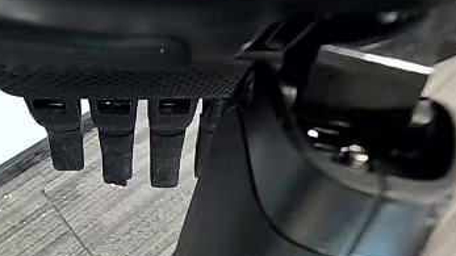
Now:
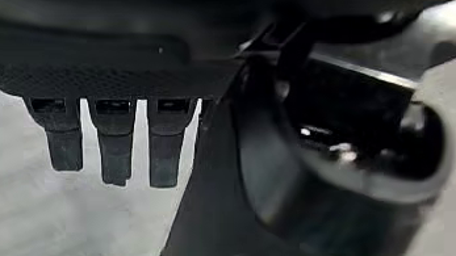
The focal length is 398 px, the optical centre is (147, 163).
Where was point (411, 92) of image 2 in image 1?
on the gripper
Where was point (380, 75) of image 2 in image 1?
moved
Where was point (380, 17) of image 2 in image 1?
on the gripper
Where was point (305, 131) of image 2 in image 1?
on the gripper
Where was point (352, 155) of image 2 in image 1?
on the gripper
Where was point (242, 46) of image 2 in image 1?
on the gripper
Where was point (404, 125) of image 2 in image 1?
on the gripper
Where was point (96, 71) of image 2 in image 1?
on the gripper
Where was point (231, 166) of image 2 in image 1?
on the gripper
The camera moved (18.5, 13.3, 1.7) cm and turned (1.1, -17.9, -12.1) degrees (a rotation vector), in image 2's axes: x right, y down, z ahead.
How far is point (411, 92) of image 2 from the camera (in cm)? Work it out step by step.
In image 1: it moves with the camera, so can't triangulate
Depth by eye: about 5.2 cm
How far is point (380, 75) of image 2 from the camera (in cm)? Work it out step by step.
In image 1: it moved, so can't triangulate
Depth by eye: about 5.2 cm
